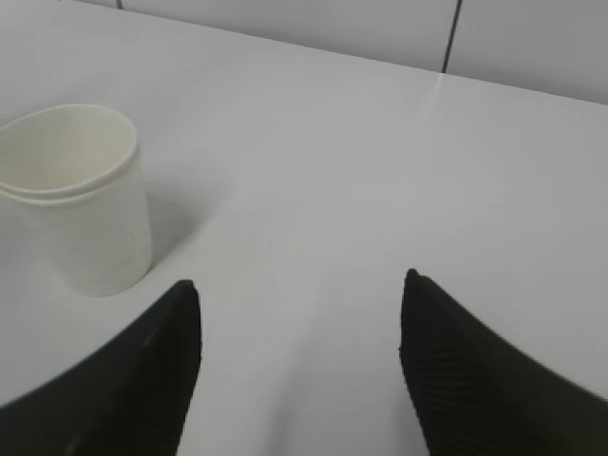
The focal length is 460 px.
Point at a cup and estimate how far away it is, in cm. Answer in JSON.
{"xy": [70, 175], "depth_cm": 26.2}
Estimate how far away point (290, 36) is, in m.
0.53
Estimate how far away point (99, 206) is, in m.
0.22
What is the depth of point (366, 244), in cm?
30.0
